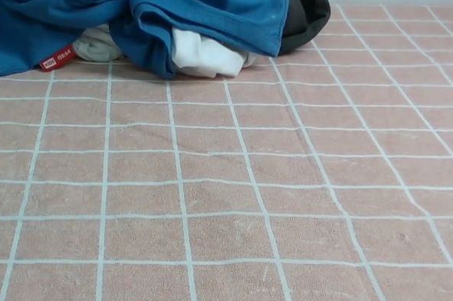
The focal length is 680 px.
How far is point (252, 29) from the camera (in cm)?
57.1
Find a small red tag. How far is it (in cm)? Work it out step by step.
Location: (57, 59)
Opposite edges: (42, 69), (73, 50)
Size in the image = sqrt((73 - 42)^2 + (69 - 50)^2) = 36 px
Physical size: about 3.3 cm
Distance = focal length * physical size / size in the image = 680 * 3.3 / 36 = 62.3 cm
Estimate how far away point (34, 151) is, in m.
0.471
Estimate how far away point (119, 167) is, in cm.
45.6
